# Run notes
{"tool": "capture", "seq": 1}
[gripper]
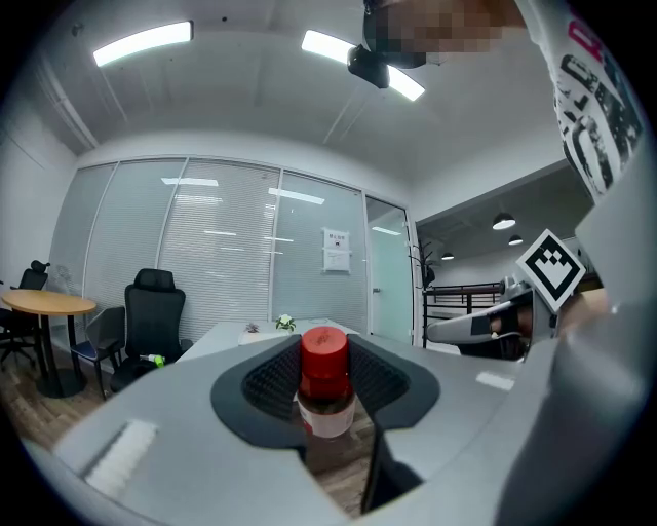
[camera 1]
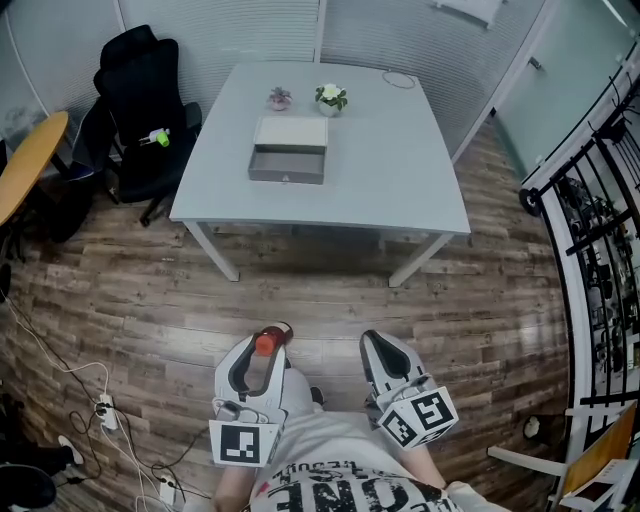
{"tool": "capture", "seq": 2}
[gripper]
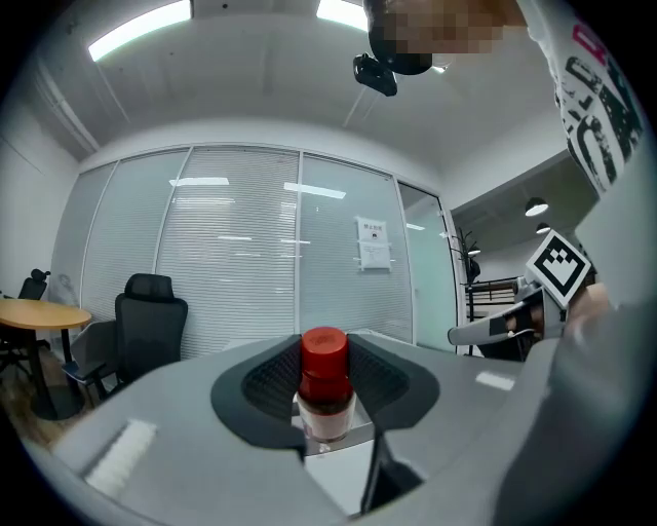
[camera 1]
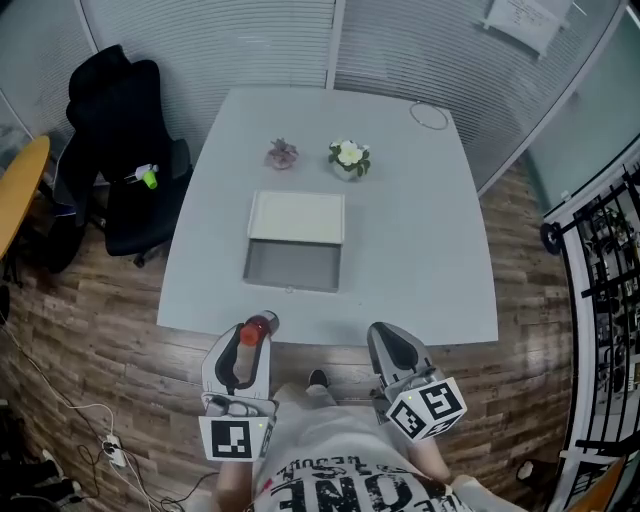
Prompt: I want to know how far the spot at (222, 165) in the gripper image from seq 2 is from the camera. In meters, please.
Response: 1.07 m

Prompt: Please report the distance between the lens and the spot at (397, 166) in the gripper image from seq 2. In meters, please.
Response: 1.75 m

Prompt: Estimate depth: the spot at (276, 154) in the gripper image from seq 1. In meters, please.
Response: 1.61 m

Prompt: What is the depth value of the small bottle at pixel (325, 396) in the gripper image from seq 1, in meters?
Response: 0.09 m

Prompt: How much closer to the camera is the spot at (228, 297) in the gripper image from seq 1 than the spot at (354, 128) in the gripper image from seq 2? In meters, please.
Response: 0.48 m

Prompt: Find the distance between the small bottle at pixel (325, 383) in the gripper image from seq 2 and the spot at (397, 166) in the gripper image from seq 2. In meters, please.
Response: 2.33 m

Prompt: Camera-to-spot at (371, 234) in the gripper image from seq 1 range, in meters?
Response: 2.04 m

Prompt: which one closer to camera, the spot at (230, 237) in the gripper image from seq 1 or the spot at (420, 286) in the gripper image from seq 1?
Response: The spot at (230, 237) in the gripper image from seq 1

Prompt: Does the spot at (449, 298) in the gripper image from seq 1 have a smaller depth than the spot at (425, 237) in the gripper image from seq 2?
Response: No

